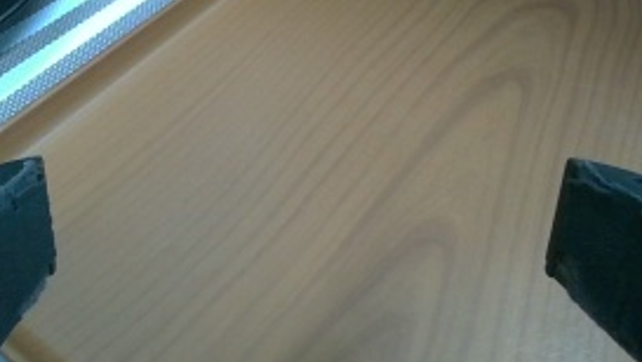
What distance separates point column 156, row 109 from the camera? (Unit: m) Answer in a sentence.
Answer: The range from the camera to point column 156, row 109 is 0.192 m.
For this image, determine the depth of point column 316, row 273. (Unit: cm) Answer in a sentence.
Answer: Looking through the camera, point column 316, row 273 is about 16.4 cm away.
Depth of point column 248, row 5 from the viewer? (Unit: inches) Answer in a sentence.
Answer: The camera is separated from point column 248, row 5 by 9.4 in.
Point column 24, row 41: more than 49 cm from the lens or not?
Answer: no
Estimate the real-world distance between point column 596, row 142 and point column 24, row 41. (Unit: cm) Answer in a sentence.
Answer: Going straight from point column 596, row 142 to point column 24, row 41 covers 24.6 cm.
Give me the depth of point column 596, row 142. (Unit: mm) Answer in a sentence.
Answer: Point column 596, row 142 appears at a camera distance of 220 mm.
